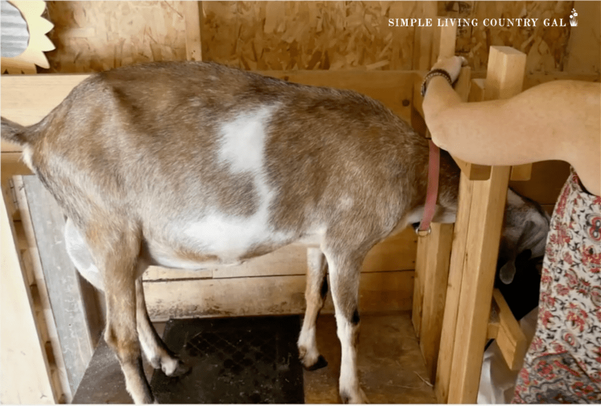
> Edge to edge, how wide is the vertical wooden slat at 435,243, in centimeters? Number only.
8
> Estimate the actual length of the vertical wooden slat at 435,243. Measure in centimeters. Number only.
86
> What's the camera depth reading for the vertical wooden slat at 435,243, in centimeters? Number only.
184
